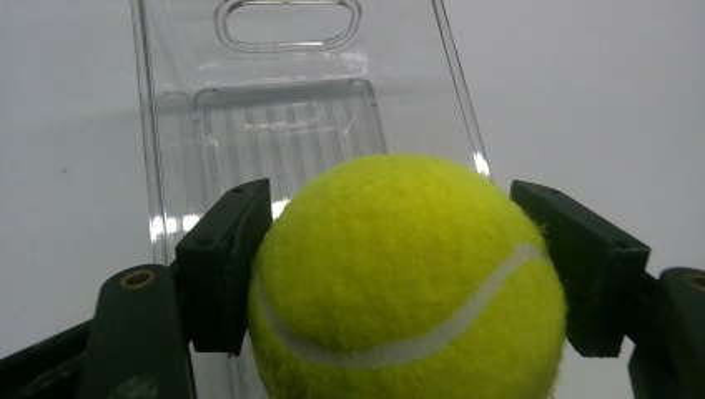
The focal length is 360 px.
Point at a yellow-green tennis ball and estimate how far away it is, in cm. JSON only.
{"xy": [408, 306], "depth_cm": 6.1}
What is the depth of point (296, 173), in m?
0.183
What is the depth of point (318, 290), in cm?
6.5
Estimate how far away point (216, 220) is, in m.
0.082
